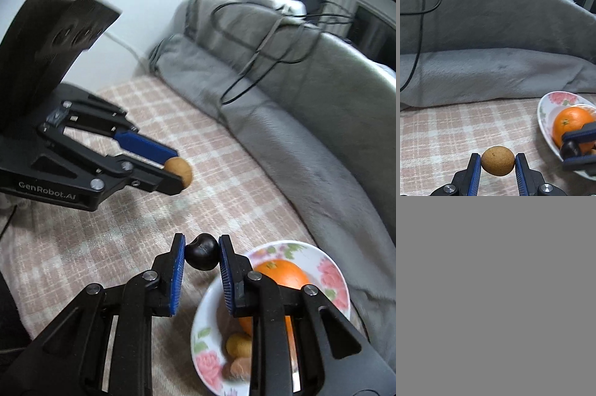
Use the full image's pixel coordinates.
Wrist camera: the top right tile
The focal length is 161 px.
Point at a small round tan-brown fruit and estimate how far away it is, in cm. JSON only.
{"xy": [498, 161], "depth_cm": 11.5}
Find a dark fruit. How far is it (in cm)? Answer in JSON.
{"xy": [570, 148], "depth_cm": 13.2}
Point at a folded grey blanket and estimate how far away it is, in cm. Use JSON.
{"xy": [454, 47], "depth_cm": 22.9}
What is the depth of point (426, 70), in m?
0.19
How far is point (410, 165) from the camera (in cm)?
15.9
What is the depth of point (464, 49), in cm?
23.9
